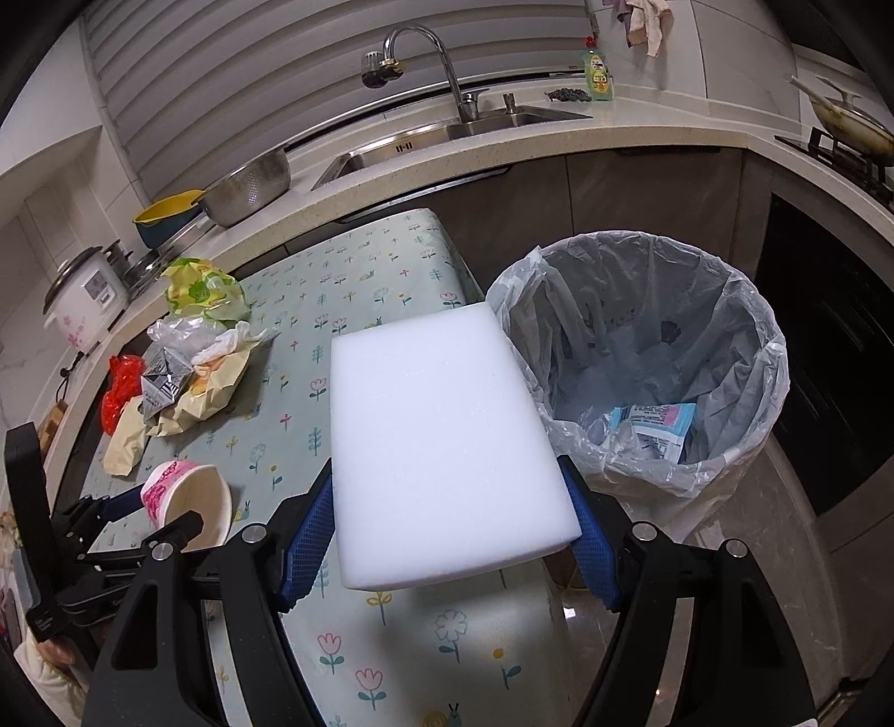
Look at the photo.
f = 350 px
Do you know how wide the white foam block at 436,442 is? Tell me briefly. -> I'd estimate 6.7cm.
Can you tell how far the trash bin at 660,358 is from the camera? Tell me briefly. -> I'd estimate 37.9cm.
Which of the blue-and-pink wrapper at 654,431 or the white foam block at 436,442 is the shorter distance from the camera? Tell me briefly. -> The white foam block is the nearer one.
